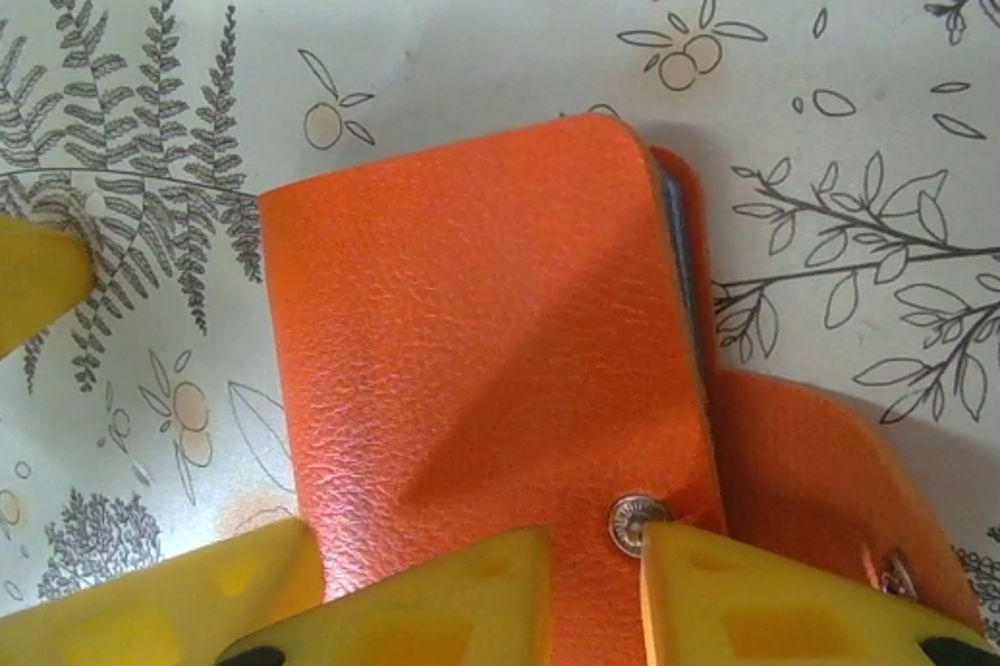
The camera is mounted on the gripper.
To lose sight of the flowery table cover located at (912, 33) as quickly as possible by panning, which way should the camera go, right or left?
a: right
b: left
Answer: b
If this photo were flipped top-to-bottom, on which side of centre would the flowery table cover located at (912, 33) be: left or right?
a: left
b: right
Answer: b
